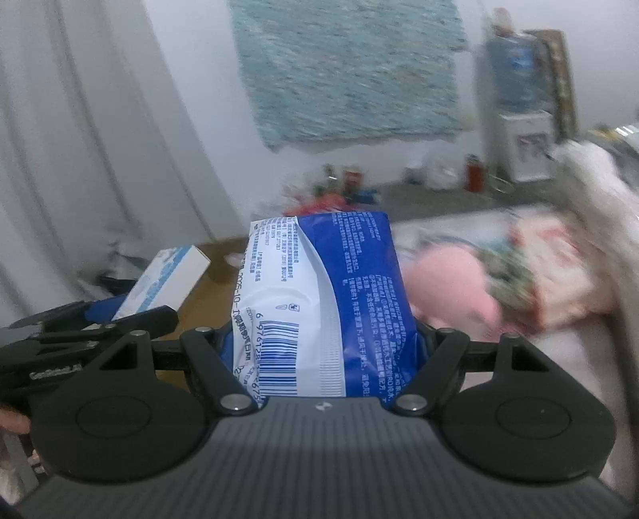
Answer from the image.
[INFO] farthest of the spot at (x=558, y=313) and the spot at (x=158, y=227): the spot at (x=158, y=227)
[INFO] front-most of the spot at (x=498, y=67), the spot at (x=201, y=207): the spot at (x=498, y=67)
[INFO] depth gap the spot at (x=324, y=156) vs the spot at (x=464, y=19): 0.7 meters
